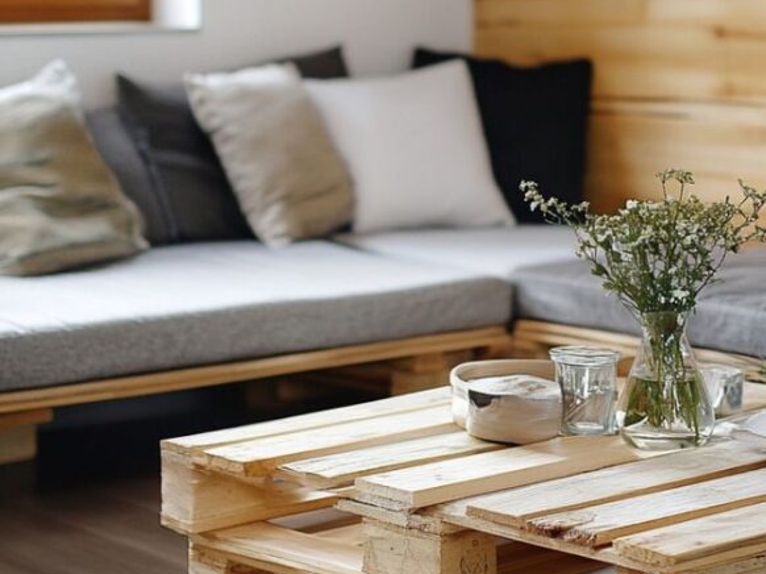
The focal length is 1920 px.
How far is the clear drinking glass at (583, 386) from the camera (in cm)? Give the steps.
Opposite edges: (582, 346), (582, 436)
Physical span ≈ 13.8 cm
Apparent span = 436 − 346 = 90 px
Distance from the camera = focal length × physical span ÷ apparent span = 1920 × 13.8 ÷ 90 = 294.4 cm
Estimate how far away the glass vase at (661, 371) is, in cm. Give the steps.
Opposite edges: (667, 311), (667, 446)
Physical span ≈ 20.4 cm
Apparent span = 446 − 311 = 135 px
Distance from the camera = focal length × physical span ÷ apparent span = 1920 × 20.4 ÷ 135 = 290.1 cm
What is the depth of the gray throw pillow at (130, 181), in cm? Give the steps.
Opposite edges: (95, 108), (166, 243)
Physical span ≈ 35.7 cm
Apparent span = √((166 − 95)² + (243 − 108)²) = 153 px
Distance from the camera = focal length × physical span ÷ apparent span = 1920 × 35.7 ÷ 153 = 448.0 cm
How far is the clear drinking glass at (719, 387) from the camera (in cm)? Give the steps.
Opposite edges: (722, 365), (722, 417)
Physical span ≈ 8.6 cm
Apparent span = 417 − 365 = 52 px
Distance from the camera = focal length × physical span ÷ apparent span = 1920 × 8.6 ÷ 52 = 317.5 cm
